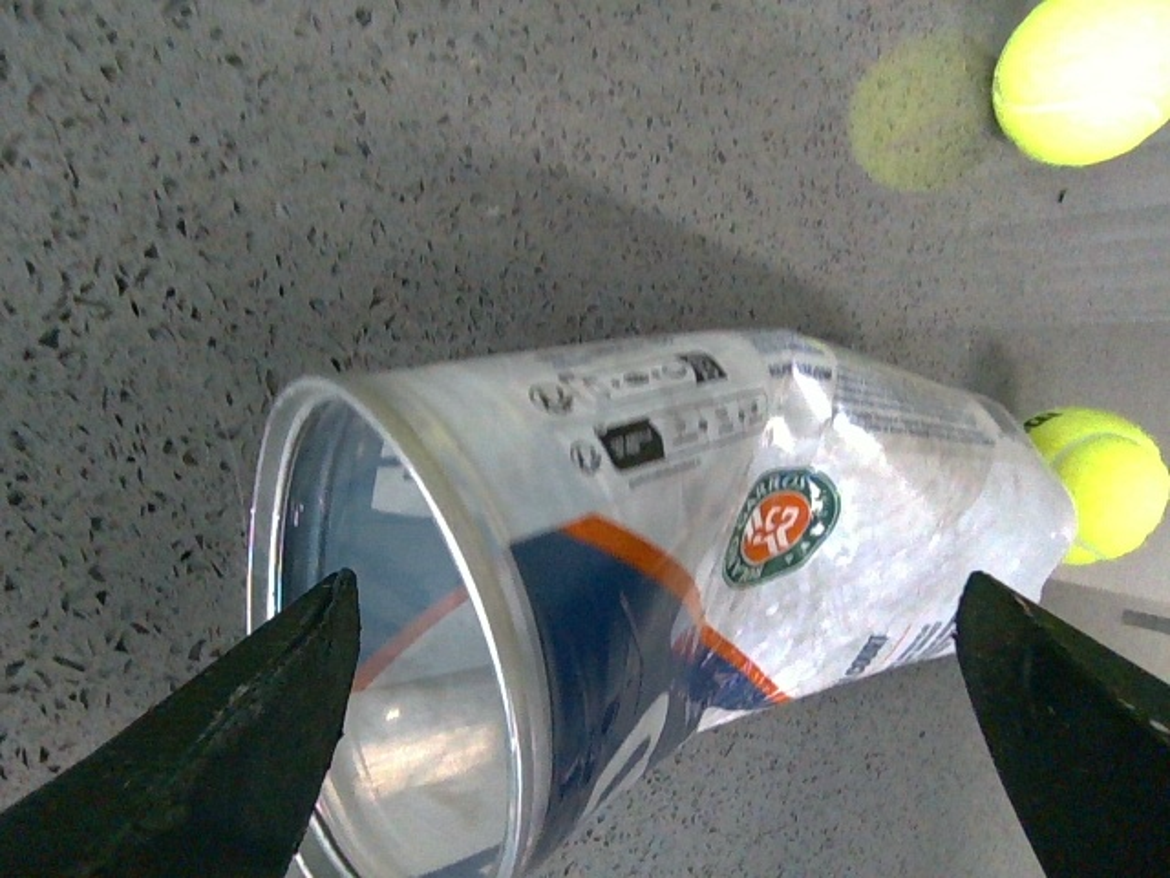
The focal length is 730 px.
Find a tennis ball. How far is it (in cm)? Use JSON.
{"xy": [1106, 461], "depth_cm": 28.8}
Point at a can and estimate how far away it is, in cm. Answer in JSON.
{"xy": [618, 547], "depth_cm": 9.8}
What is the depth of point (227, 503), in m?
0.122
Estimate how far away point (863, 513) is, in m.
0.158
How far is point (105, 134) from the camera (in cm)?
10.7
